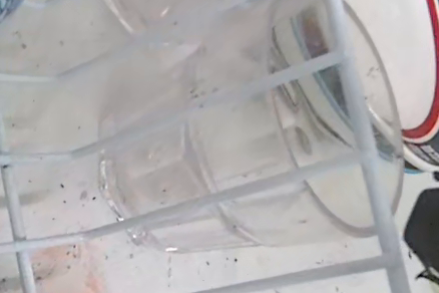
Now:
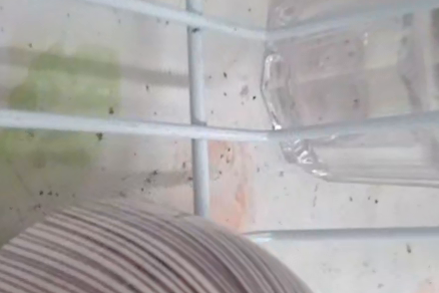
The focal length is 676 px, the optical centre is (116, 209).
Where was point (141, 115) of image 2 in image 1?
out of view
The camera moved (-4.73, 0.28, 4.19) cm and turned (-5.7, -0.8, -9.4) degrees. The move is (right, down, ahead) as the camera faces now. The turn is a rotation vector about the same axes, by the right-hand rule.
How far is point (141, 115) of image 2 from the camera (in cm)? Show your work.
In image 1: out of view, so can't triangulate
Depth ≈ 18.5 cm
